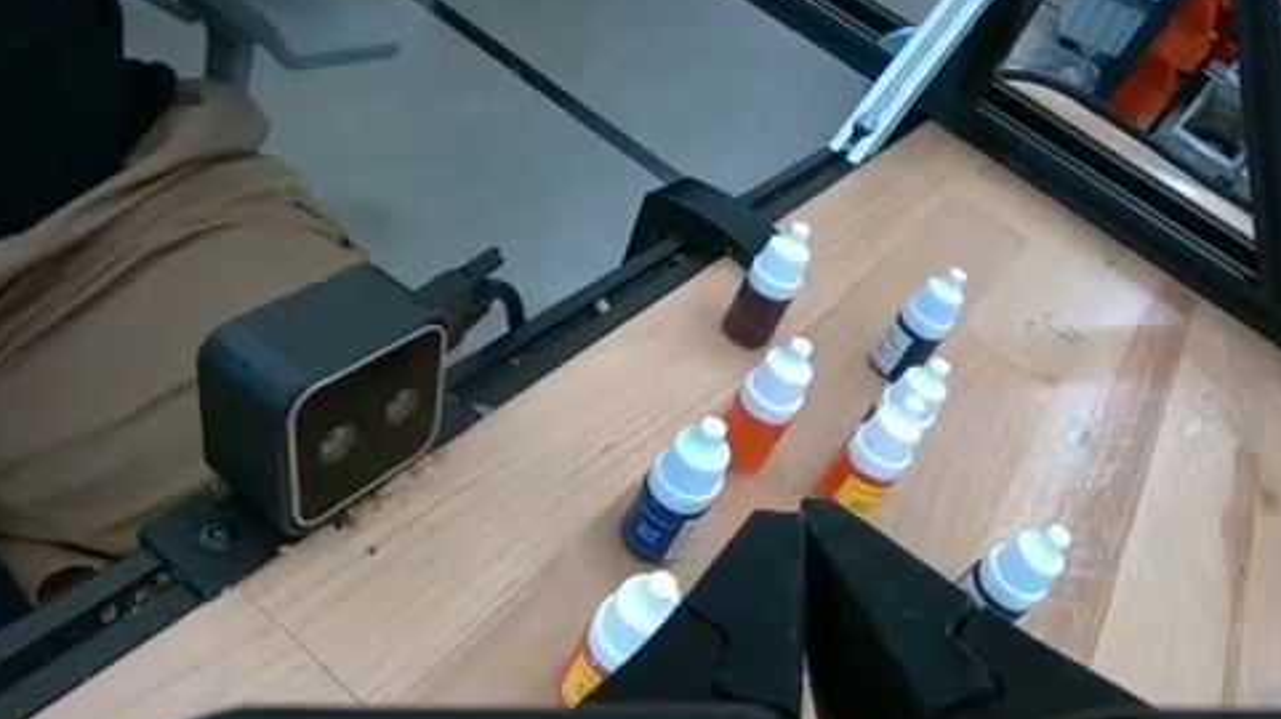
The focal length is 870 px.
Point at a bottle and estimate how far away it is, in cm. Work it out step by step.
Location: (773, 280)
Edge pixels: (739, 344), (802, 224)
Size in pixels = √((802 - 739)² + (344 - 224)²) = 136 px
Physical size ≈ 4.9 cm
Distance = focal length · physical size / size in pixels = 870 · 4.9 / 136 = 31.3 cm
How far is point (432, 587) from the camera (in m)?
0.207
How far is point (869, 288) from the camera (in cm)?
36.7
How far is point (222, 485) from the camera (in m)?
0.200
